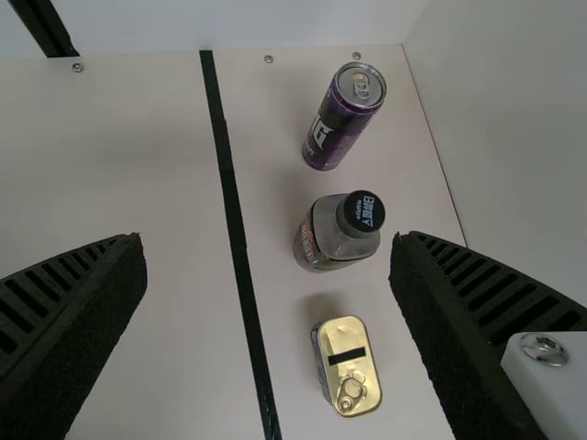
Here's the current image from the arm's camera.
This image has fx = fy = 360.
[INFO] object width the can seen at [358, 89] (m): 0.053
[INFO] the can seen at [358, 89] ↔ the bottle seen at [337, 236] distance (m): 0.150
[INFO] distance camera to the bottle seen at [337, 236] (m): 0.326
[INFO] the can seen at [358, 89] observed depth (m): 0.358
